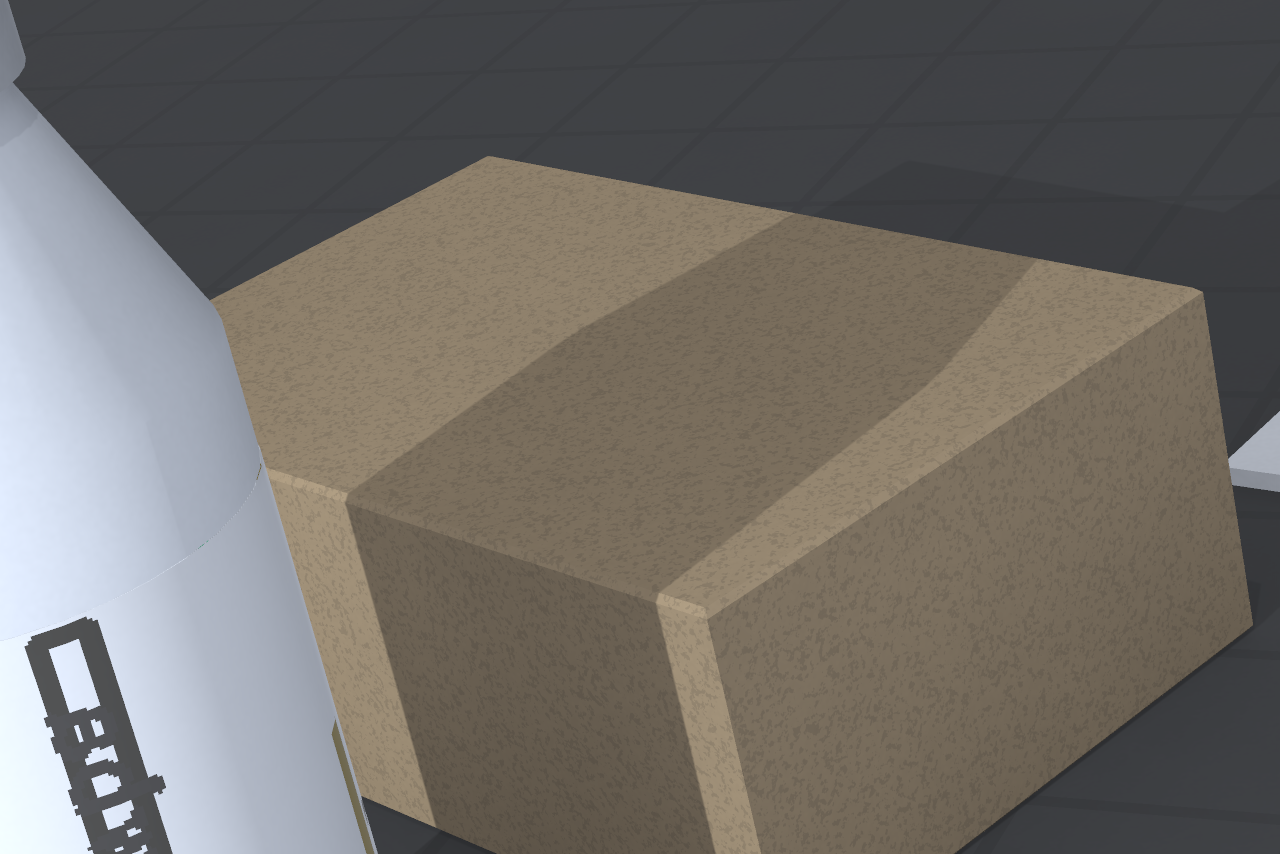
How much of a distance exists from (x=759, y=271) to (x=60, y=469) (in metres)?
0.15

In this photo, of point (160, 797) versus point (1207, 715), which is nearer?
point (160, 797)

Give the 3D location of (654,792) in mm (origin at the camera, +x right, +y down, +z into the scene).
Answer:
(2, 40, 361)

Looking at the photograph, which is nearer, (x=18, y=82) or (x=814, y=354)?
(x=814, y=354)

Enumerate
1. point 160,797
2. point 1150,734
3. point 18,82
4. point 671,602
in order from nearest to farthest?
point 160,797
point 671,602
point 1150,734
point 18,82

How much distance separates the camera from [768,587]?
0.34m

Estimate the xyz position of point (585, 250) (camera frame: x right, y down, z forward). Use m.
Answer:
(-0.007, -0.024, 0.437)

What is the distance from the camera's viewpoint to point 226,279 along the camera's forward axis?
0.59m

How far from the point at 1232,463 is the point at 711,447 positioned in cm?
9.8

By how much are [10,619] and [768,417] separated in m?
0.12

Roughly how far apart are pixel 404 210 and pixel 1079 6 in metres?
0.21

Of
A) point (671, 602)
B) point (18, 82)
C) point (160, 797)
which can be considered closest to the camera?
point (160, 797)

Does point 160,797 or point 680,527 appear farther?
point 680,527

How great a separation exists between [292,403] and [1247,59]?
0.780ft

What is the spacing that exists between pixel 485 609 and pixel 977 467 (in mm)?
58

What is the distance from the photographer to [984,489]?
0.36 meters

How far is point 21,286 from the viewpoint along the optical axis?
28.4 cm

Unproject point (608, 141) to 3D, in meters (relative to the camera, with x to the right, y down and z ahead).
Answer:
(-0.006, -0.054, 0.615)

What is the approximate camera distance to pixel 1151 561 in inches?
15.28

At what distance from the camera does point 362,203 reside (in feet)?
2.01

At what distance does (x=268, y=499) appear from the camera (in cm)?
30.9

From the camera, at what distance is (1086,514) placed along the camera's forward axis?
0.38 m

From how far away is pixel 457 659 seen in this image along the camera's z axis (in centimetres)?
38.0
